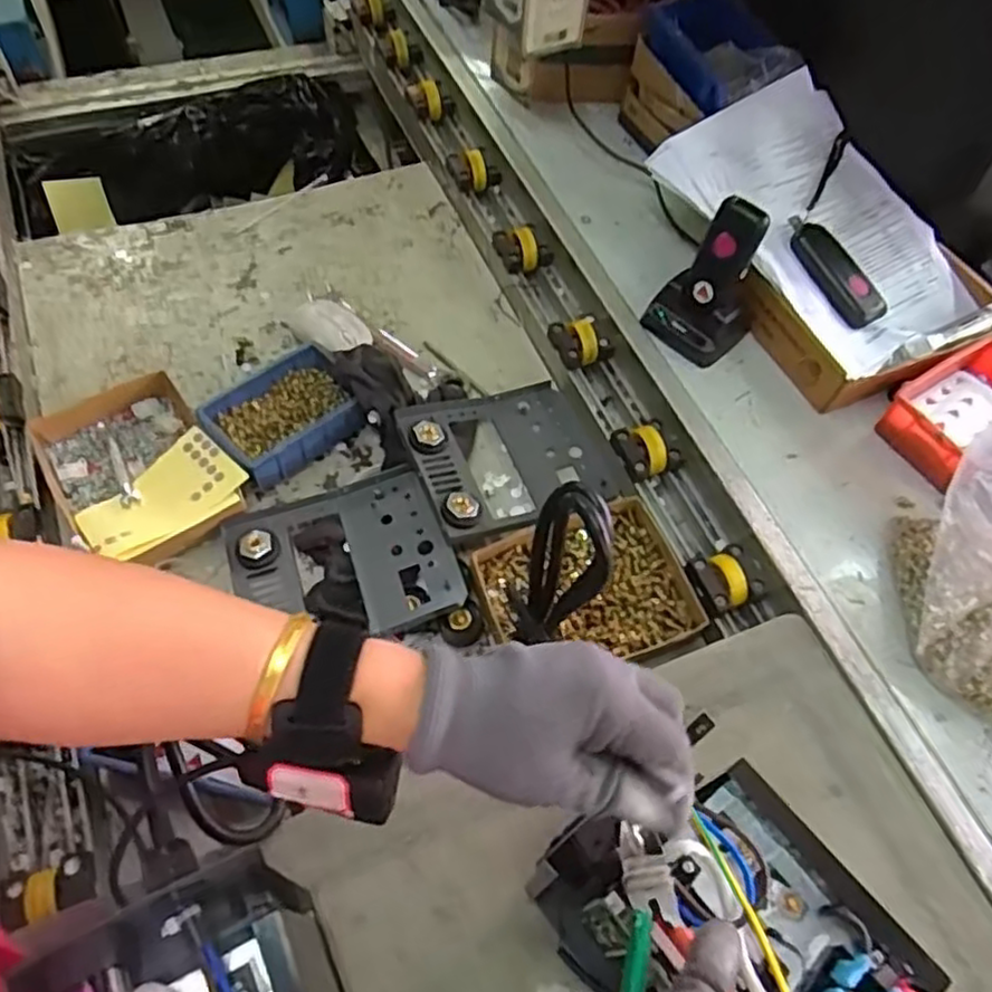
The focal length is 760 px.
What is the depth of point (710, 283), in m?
0.67
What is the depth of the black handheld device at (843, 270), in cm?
75.7
